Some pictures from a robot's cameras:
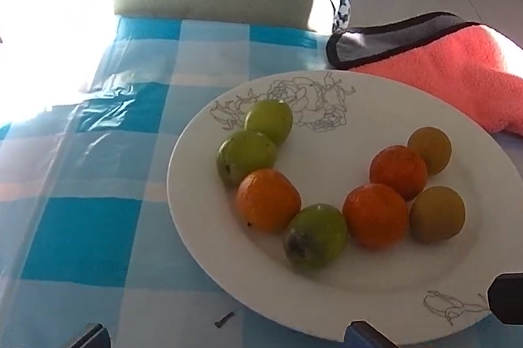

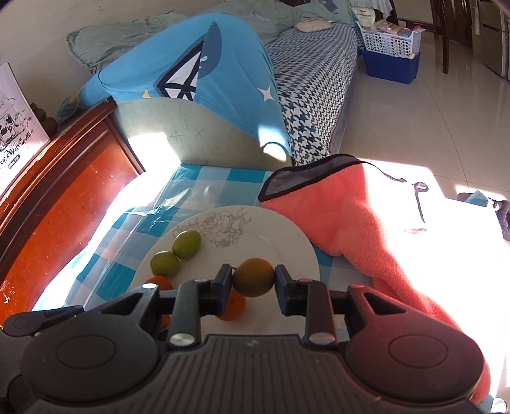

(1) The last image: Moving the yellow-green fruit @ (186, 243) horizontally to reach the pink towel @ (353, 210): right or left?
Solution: right
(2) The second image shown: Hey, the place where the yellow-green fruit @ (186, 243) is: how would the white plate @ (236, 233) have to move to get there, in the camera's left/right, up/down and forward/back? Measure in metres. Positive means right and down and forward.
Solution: [-0.054, +0.011, -0.014]
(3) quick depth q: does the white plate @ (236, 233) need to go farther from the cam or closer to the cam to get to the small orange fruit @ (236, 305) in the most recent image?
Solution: closer
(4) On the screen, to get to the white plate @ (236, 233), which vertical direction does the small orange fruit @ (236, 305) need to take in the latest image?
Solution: up
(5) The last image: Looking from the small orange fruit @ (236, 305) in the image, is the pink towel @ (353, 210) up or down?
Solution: up
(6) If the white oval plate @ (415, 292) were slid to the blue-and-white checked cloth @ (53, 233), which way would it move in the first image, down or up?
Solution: up
